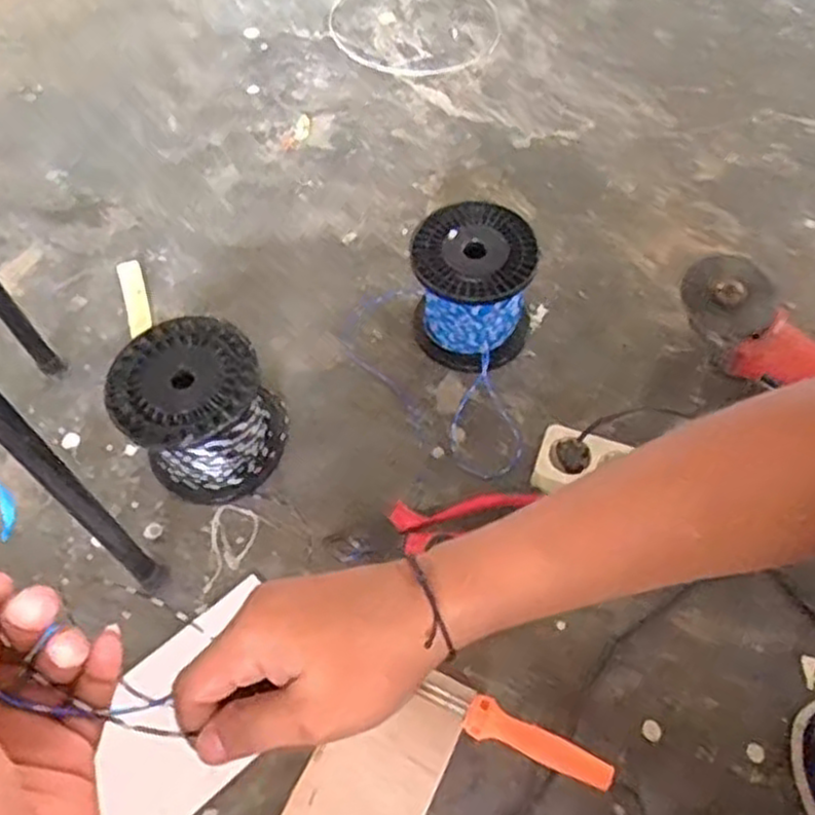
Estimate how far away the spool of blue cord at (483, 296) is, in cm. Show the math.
Endpoints: (474, 200), (474, 372)
True size ≈ 16.9 cm
Size in pixels = 372 − 200 = 172 px
Focal length ≈ 770 px
Depth = focal length × true size ÷ size in pixels = 770 × 16.9 ÷ 172 = 75.7 cm
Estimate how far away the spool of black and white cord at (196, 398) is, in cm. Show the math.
Endpoints: (142, 332), (262, 484)
True size ≈ 17.3 cm
Size in pixels = √((262 − 142)² + (484 − 332)²) = 194 px
Depth = focal length × true size ÷ size in pixels = 770 × 17.3 ÷ 194 = 68.7 cm
